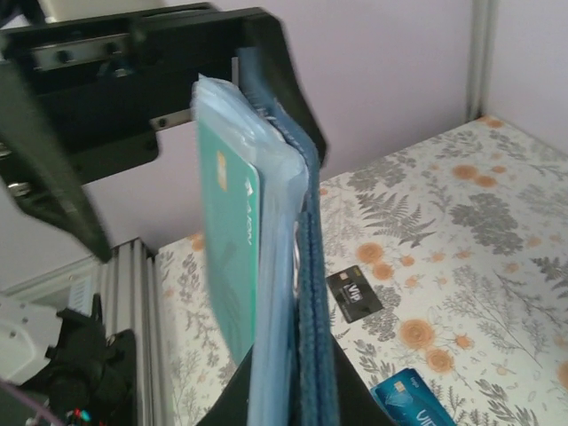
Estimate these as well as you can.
- In this picture, how far from the camera is pixel (x=269, y=397)? Measure in centimetres.
- Roughly 6 centimeters from the viewpoint.
- Let me know the depth of pixel (x=311, y=378). Measure in centimetres.
- Maybe 6 centimeters.
- How far from pixel (x=259, y=225) is pixel (x=284, y=62)? Measure in centimetres.
- They're about 11 centimeters apart.
- How far is pixel (x=284, y=62) from where the picture was taken? Measure in centimetres.
- Somewhere near 18 centimeters.
- What's the range from the camera to pixel (x=125, y=130)? Measure in centimetres.
- I'd say 19 centimeters.
- From where this photo was taken, how far away is pixel (x=11, y=379)? Measure in centimetres.
- Around 38 centimeters.
- Where along the depth axis is pixel (x=149, y=58), counting from the camera? Measure in centimetres.
- 17 centimeters.
